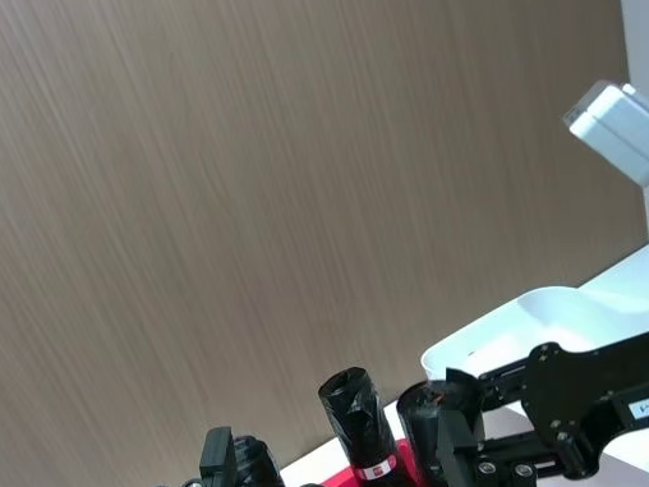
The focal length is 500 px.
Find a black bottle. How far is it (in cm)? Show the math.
Pixel: (348, 395)
Edge pixels: (354, 470), (397, 451)
Span in the image = sqrt((397 - 354)^2 + (470 - 451)^2) = 47 px
True span: about 3.8 cm
Depth = focal length * true span / span in the image = 500 * 3.8 / 47 = 40.4 cm
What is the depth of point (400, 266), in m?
0.634
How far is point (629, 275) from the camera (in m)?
0.761
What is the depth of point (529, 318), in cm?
56.1
